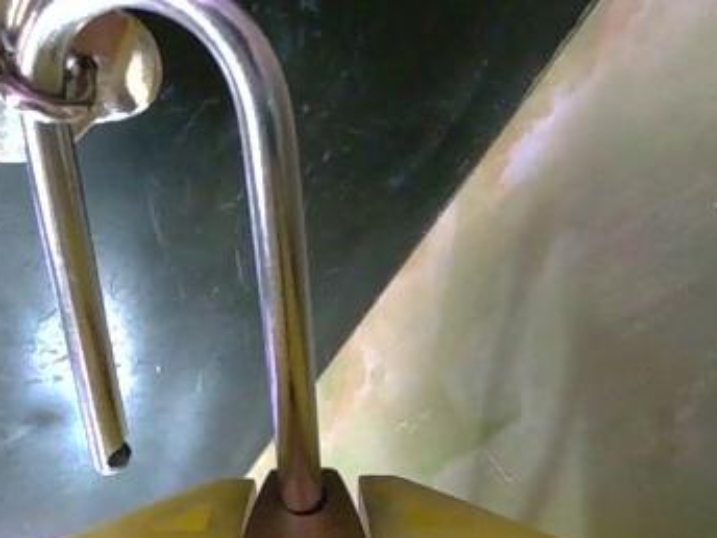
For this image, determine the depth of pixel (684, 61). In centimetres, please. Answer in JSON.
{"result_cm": 8.1}
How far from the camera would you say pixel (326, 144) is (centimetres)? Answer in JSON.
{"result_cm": 9.9}
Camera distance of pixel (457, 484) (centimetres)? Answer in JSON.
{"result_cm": 10.7}
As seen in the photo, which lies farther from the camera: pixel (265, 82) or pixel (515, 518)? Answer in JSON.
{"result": "pixel (515, 518)"}
